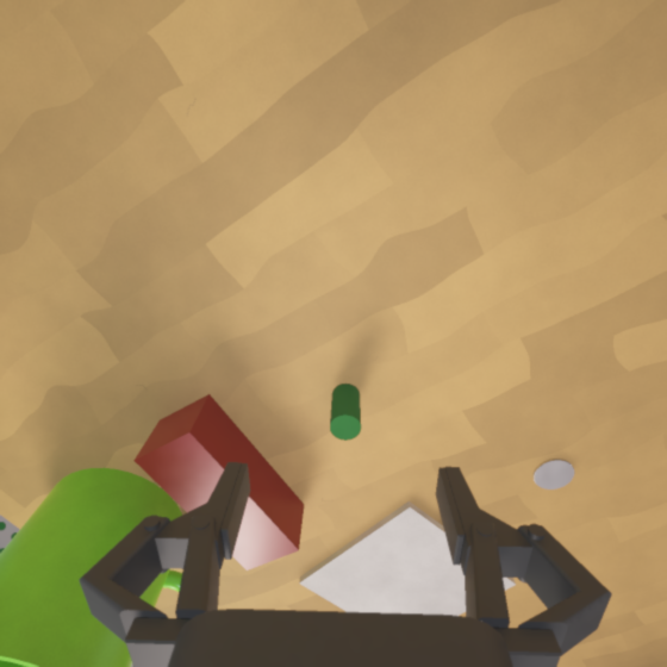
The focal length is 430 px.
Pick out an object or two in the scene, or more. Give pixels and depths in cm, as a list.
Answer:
- tile (394, 569): 28.9 cm
- coin (553, 473): 25.0 cm
- block (198, 465): 21.5 cm
- mug (57, 561): 20.8 cm
- cap (346, 412): 20.6 cm

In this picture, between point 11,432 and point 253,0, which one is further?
point 11,432

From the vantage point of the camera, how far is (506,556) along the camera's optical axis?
4.88 inches

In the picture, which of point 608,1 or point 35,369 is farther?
point 35,369

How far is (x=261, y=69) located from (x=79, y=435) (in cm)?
22.1

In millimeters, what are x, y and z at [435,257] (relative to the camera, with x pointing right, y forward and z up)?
(47, 197, 35)

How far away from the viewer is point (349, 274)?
202 millimetres

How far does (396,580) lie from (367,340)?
186 mm

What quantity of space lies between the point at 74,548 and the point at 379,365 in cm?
18.1

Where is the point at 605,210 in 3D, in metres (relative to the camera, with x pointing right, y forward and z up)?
(0.118, 0.185, 0.053)

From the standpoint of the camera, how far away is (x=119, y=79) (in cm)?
16.9

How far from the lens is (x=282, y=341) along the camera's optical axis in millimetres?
219

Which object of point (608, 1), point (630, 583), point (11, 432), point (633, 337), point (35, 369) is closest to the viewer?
point (608, 1)

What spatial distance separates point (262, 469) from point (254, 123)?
181mm

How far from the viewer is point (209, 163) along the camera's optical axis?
18.2 centimetres

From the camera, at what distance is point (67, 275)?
20.7 centimetres

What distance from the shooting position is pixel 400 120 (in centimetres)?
17.2

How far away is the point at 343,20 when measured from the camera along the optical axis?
0.158 metres
